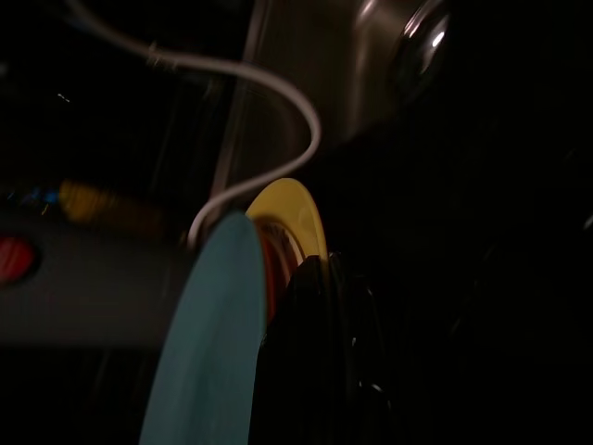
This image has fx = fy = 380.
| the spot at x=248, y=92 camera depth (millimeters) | 527 |
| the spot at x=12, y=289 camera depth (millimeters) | 294 |
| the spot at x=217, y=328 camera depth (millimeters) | 203 |
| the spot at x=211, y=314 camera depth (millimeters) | 213 |
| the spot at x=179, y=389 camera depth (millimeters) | 214 |
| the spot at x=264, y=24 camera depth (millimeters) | 560 |
